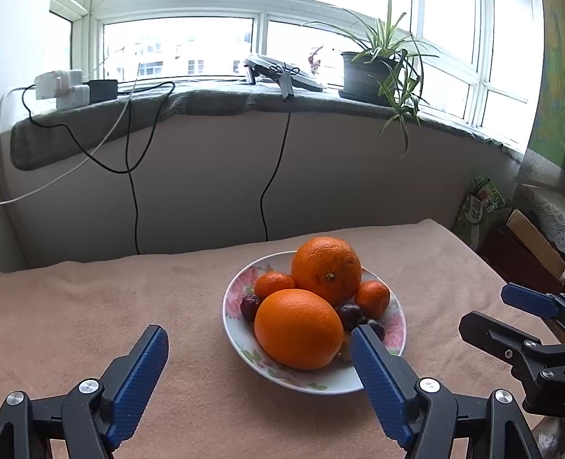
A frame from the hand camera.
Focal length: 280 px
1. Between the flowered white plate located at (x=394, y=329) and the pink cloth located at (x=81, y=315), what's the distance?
Estimated: 32.7 centimetres.
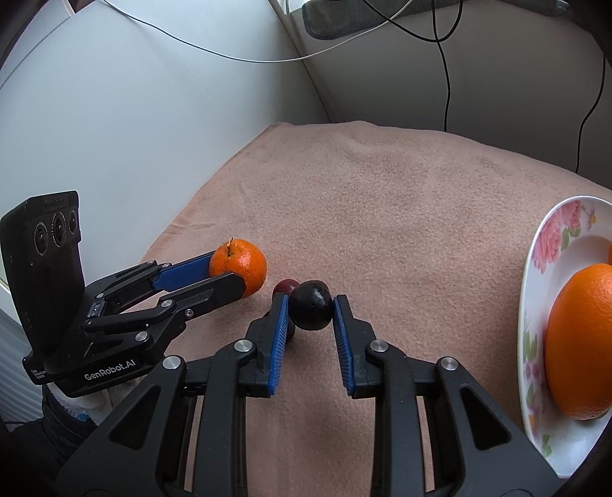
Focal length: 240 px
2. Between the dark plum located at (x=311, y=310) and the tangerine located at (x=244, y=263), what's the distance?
Estimated: 5.6 centimetres.
